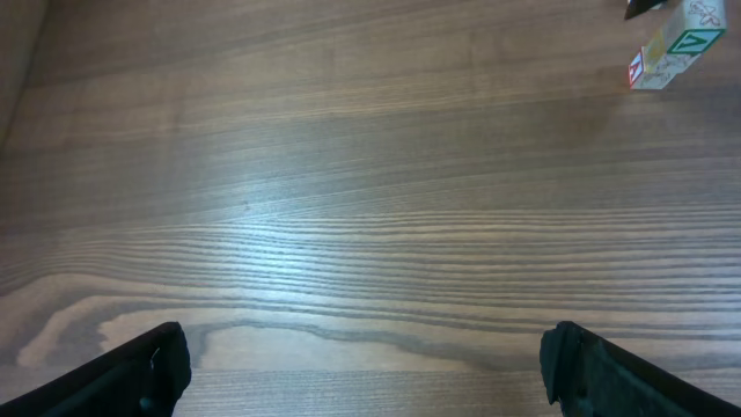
Horizontally, the red drawing at (709, 19) is offset from the gripper to the right.
In the tool frame, the red drawing at (709, 19)'s up/down displacement from the approach line is 3.1 inches up.
Counting only the direction the gripper points, the red drawing at (709, 19) is ahead of the jaw tips by 10.5 inches.
